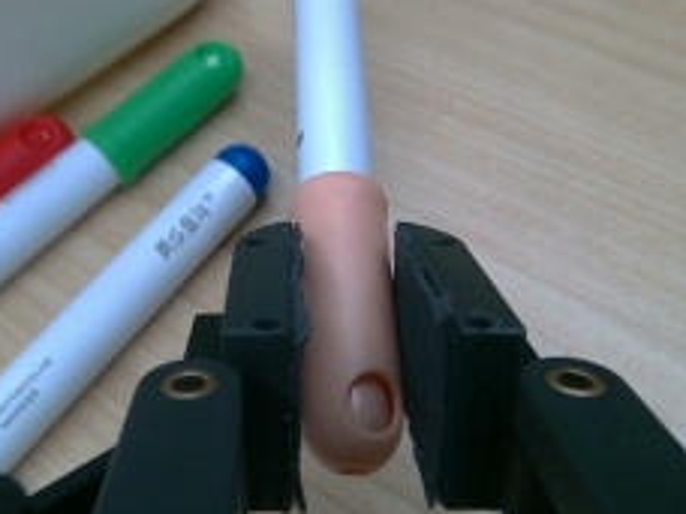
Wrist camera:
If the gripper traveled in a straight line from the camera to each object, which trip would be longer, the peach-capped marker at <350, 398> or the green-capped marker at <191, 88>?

the green-capped marker

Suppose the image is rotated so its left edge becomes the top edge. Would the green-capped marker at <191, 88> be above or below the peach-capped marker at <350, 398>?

above

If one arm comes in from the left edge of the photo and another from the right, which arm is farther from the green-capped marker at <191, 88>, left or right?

right

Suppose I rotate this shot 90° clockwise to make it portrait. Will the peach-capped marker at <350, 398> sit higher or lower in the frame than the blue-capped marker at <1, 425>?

lower

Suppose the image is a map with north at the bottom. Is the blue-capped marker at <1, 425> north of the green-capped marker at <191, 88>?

yes

